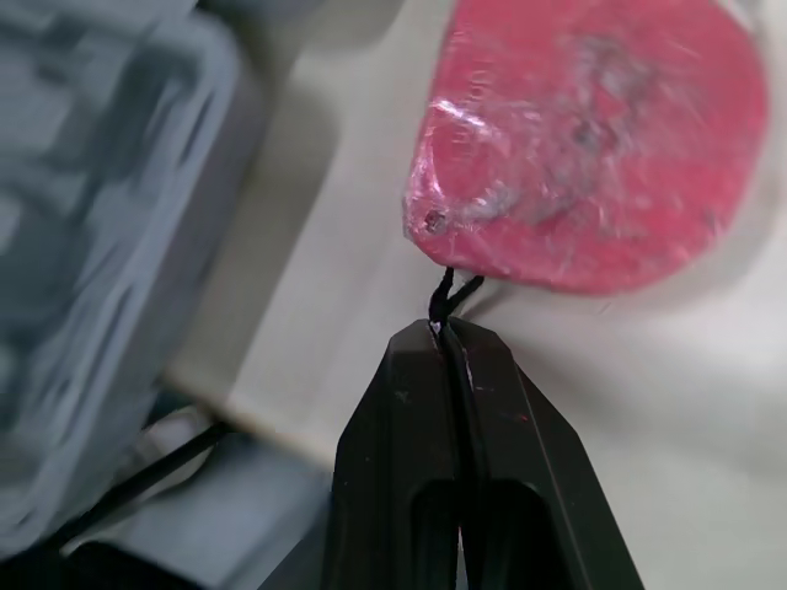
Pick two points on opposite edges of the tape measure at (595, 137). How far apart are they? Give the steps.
Actual size ≈ 5.4 cm
Edge pixels: (427, 104), (750, 169)
Size in pixels = √((750 - 427)² + (169 - 104)²) = 329 px
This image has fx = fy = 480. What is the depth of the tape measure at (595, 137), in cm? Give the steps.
Depth = focal length · actual size / size in pixels = 480 · 5.4 / 329 = 7.9 cm
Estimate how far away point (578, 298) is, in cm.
9.4
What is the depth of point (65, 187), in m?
0.11
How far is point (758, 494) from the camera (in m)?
0.09
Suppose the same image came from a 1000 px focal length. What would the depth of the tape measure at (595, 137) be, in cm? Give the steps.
Depth = focal length · actual size / size in pixels = 1000 · 5.4 / 329 = 16.4 cm
